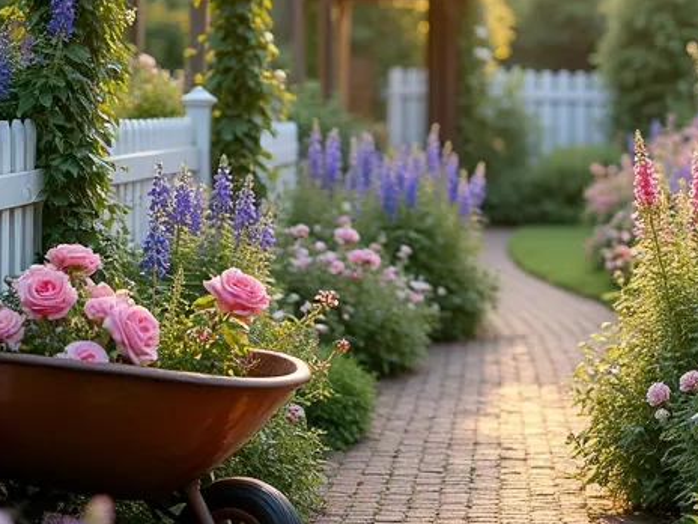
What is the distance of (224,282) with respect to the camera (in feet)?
15.2

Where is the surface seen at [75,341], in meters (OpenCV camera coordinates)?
(-0.75, 0.22, 4.36)

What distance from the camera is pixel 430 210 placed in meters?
10.8

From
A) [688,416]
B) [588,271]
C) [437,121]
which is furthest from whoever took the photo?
[437,121]

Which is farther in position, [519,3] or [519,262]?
[519,3]

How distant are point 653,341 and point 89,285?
91.8 inches

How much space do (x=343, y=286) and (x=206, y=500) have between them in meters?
4.22

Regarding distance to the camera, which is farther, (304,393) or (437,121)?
(437,121)

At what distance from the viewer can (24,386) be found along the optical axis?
13.4 ft

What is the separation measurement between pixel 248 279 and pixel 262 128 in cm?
439

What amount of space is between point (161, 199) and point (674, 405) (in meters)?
2.12

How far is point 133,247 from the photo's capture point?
21.4ft

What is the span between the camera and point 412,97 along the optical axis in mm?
23328

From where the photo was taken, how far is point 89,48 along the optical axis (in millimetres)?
5995

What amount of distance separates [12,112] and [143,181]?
1636 mm

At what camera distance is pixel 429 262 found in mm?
10518

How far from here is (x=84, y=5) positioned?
601 cm

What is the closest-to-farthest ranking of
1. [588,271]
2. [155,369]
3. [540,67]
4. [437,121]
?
[155,369] → [588,271] → [437,121] → [540,67]

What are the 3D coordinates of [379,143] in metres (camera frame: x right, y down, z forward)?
(0.38, -1.45, 18.81)

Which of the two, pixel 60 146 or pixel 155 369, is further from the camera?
pixel 60 146

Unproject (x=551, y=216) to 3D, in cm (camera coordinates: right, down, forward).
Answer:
(283, -64, 2128)

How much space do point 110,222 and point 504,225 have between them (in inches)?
619

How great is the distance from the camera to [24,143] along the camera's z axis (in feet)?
18.1
